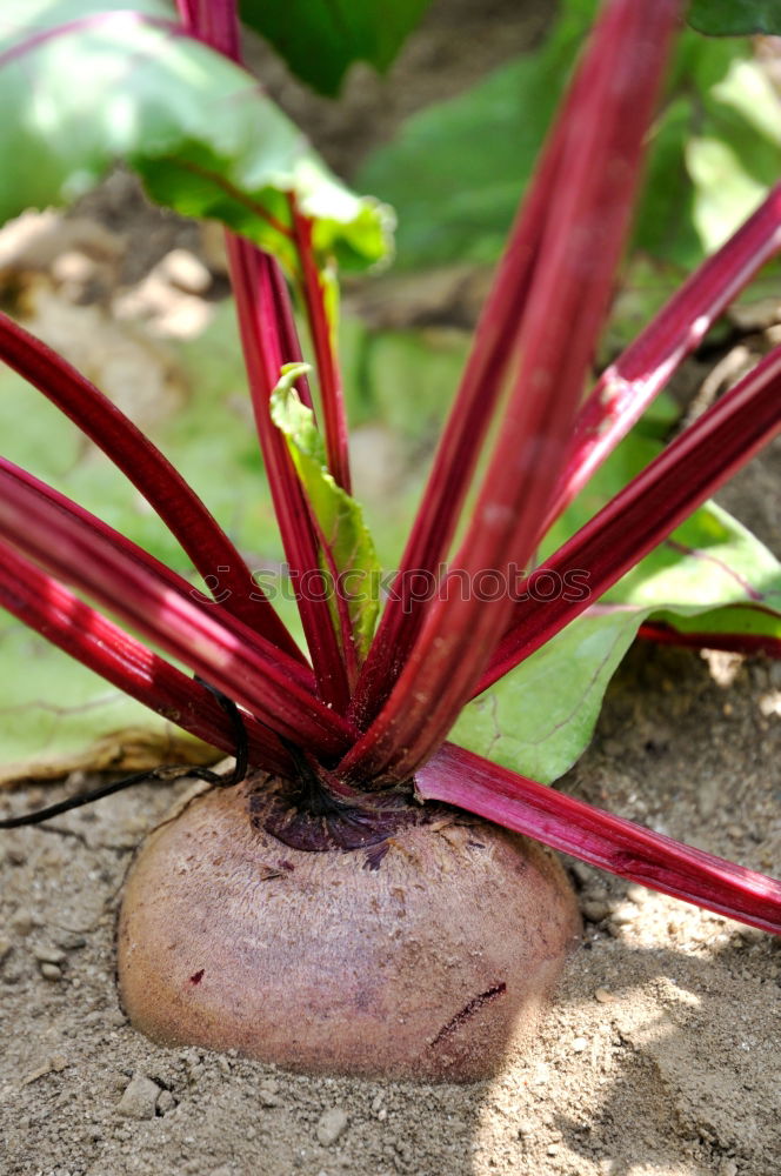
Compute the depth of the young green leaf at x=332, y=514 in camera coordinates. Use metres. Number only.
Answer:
0.303
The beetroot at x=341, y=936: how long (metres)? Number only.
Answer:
0.084
